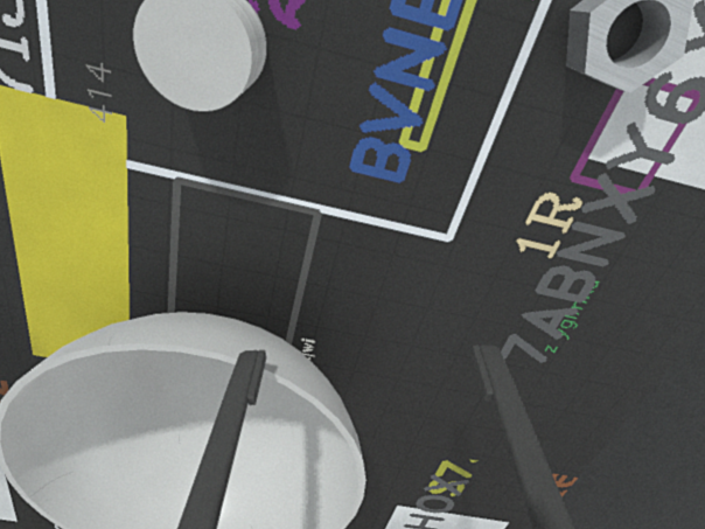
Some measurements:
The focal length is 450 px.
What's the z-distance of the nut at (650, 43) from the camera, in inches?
About 6.2 inches from the camera.
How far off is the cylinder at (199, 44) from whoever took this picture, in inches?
Looks like 5.6 inches.
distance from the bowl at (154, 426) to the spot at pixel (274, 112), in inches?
7.6 inches
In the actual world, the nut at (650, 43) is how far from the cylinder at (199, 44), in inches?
~6.0 inches
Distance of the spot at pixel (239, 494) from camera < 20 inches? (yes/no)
Yes
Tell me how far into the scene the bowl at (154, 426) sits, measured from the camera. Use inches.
About 10.3 inches from the camera.
